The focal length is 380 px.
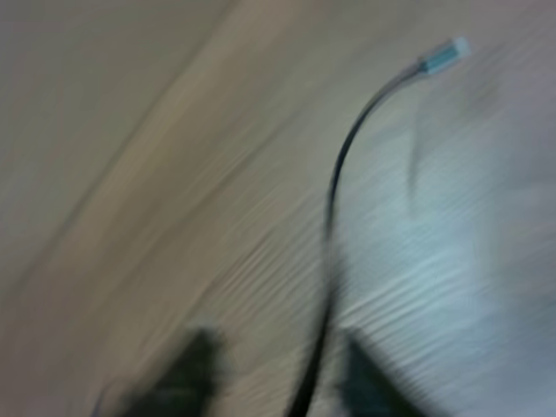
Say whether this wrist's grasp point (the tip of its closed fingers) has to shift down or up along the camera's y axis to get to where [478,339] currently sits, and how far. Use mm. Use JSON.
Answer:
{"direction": "down", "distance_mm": 80}

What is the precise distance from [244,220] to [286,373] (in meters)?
0.18

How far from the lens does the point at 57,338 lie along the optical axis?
26.05 inches

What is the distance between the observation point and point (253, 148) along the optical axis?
44.9 cm

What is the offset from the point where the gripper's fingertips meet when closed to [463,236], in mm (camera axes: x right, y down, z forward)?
(164, -9, 234)

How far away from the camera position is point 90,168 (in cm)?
58.4

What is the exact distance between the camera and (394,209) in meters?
0.36

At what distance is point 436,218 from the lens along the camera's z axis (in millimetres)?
341

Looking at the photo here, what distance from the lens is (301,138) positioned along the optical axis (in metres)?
0.41

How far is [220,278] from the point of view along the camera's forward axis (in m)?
0.47

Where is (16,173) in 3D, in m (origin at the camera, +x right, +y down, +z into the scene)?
(-0.360, -0.049, 0.519)

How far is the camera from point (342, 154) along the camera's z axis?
1.279 ft

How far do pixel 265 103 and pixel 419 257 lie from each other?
24.2 centimetres

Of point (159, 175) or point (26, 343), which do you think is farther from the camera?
point (26, 343)

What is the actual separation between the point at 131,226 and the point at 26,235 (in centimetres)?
22.7

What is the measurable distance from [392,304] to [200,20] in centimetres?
39.8

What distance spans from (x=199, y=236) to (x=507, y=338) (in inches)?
13.87

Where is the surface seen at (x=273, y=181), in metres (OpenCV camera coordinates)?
(-0.004, -0.031, 0.433)

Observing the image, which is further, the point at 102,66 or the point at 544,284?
the point at 102,66

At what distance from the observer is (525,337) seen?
0.30 m

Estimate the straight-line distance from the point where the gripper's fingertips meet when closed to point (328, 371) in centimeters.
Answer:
33.3

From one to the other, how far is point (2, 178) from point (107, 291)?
0.708 ft

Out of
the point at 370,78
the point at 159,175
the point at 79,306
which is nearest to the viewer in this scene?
the point at 370,78

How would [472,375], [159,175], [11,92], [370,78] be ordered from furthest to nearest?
[159,175] → [11,92] → [370,78] → [472,375]

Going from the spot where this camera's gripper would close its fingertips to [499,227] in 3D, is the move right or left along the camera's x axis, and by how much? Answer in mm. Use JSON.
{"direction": "right", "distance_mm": 187}

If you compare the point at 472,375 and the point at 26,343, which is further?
the point at 26,343

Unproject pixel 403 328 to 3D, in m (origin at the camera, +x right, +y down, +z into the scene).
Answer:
(0.120, 0.114, 0.355)
